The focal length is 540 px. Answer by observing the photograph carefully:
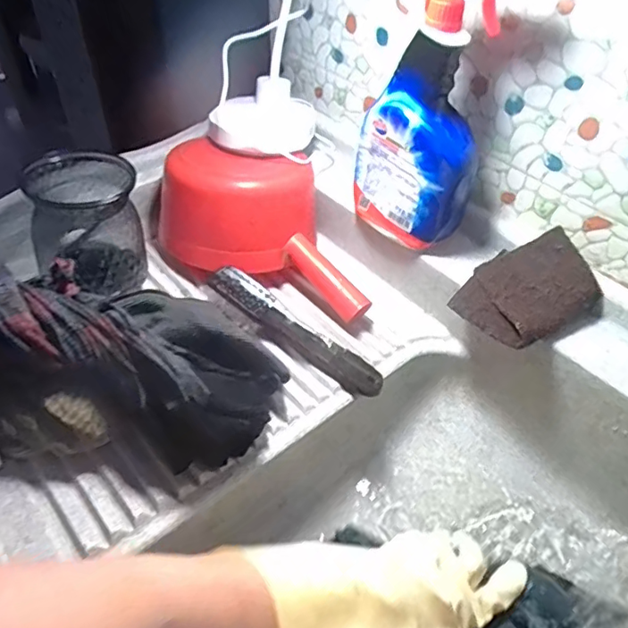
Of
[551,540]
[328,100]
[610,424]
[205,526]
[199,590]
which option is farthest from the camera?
[328,100]

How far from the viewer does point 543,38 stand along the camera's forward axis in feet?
1.452

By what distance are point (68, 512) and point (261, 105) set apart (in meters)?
0.494

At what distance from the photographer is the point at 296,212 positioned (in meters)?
0.573

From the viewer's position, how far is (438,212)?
0.534 metres

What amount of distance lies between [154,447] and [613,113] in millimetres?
455

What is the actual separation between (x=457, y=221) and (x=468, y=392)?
18.9 centimetres

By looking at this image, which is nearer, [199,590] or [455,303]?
[199,590]

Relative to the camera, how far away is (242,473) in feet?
1.491

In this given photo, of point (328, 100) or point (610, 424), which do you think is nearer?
point (610, 424)

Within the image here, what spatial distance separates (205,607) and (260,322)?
1.002ft

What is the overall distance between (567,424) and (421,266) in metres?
0.211

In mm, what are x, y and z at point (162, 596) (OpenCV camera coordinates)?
(-72, 135, 269)

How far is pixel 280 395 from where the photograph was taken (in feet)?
1.645

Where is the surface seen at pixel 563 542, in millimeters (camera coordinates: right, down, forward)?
(249, 228, 545)

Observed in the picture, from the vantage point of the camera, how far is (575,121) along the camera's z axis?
46.0 centimetres

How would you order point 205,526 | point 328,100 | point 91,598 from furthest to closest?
1. point 328,100
2. point 205,526
3. point 91,598

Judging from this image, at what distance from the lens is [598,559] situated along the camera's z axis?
52.9 centimetres

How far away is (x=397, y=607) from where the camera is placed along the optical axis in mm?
386

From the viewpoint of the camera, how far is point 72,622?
23.7 cm

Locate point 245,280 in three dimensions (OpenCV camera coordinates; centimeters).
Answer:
(-7.1, -3.5, 56.4)

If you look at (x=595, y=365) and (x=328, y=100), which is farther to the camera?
(x=328, y=100)

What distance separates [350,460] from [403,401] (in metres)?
0.088
